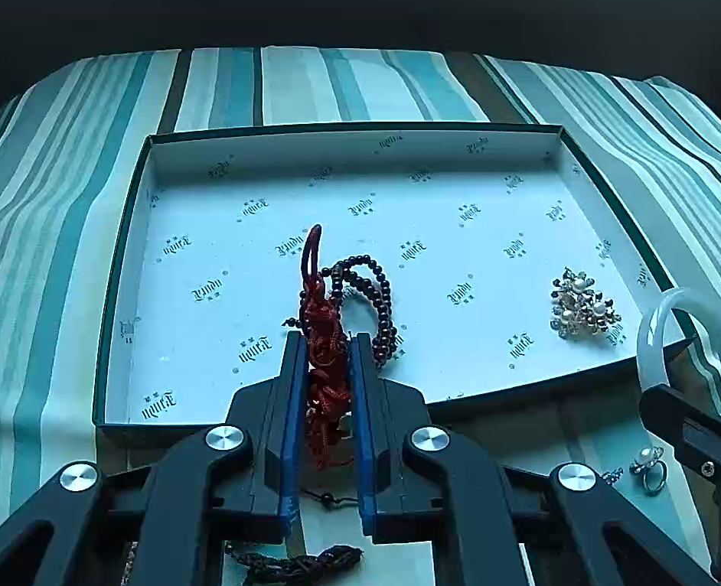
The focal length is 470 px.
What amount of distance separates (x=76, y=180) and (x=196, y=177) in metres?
0.116

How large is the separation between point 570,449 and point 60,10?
0.851m

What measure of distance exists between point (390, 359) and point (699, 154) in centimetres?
48.8

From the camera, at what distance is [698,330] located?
0.919 ft

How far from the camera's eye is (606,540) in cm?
5.7

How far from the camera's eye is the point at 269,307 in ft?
0.864

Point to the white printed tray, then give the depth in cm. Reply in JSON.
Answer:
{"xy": [353, 133], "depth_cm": 32.6}

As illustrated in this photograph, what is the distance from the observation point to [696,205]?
37.2 cm

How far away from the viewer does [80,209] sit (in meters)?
0.296

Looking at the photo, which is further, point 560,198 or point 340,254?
point 560,198

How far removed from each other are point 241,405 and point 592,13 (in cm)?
94.9

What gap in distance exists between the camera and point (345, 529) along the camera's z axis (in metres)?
0.199

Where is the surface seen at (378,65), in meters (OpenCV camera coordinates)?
(0.022, -0.239, 0.457)

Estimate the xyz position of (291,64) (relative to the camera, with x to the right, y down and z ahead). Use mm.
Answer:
(-70, -238, 447)

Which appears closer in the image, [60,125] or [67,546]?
[67,546]

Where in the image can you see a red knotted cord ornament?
(322, 305)

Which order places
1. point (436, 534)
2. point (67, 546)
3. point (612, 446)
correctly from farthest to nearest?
point (612, 446)
point (436, 534)
point (67, 546)

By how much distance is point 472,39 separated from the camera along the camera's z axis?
73.1 cm

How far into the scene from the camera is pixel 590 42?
75.9 cm
